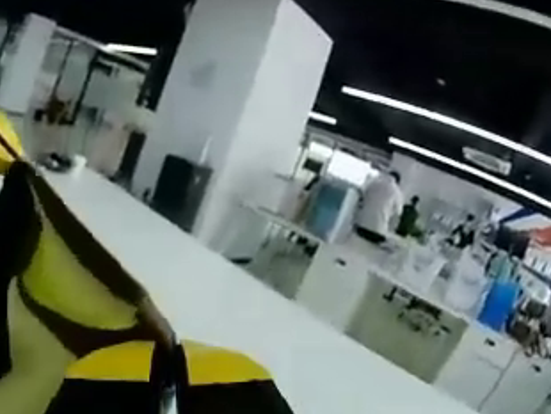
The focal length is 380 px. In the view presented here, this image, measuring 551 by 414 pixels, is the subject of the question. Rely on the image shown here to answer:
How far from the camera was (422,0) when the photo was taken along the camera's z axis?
256.1 cm

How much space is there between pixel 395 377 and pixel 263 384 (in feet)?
3.372

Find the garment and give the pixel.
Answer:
[27, 318]

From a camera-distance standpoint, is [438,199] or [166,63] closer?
[166,63]

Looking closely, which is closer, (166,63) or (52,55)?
(166,63)

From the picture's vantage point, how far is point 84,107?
5.864 m

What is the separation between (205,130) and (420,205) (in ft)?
14.885

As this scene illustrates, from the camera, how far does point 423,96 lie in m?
4.471

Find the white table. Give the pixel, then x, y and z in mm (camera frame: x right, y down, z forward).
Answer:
(320, 372), at (127, 390, 846)

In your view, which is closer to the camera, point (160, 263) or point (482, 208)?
point (160, 263)

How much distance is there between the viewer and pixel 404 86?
4.411 m

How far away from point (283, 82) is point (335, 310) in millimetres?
1942

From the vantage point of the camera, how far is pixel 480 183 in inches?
232.57

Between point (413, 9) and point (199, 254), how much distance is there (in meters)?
2.727

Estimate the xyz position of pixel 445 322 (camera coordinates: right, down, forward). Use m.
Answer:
(2.144, 1.383, 4.159)

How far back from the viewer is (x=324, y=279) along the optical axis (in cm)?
250.9

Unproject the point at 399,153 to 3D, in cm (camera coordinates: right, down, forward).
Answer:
(228.1, -90.6, 659.6)

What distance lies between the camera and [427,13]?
270.3cm

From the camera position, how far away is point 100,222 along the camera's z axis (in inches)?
45.81
